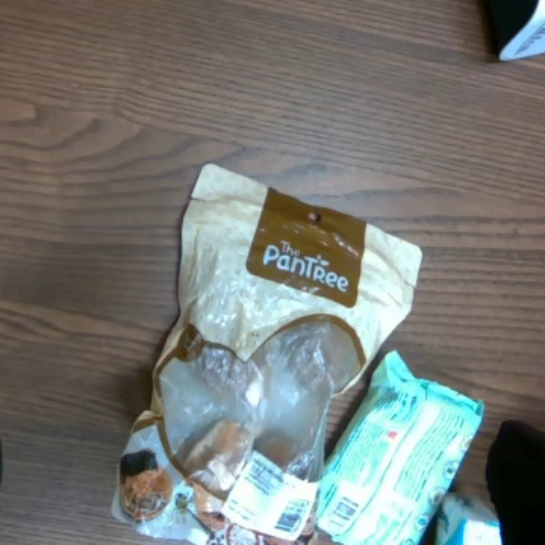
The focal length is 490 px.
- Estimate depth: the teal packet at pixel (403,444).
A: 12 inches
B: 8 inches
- A
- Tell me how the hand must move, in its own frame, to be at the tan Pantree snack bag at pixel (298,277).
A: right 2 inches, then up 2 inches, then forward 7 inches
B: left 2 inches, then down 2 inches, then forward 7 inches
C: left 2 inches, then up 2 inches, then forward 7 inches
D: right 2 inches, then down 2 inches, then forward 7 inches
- D
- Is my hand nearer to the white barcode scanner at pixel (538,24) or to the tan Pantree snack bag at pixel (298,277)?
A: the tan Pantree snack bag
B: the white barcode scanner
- A
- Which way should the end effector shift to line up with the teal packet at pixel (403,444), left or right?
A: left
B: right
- B
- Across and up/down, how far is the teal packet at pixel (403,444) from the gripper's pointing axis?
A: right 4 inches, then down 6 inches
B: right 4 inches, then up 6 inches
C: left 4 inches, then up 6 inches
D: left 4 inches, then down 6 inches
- A
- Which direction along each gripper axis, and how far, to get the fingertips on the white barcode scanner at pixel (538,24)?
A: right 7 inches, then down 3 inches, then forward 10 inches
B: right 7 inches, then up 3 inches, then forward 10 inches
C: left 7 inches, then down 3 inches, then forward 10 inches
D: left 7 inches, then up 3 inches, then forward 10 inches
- B
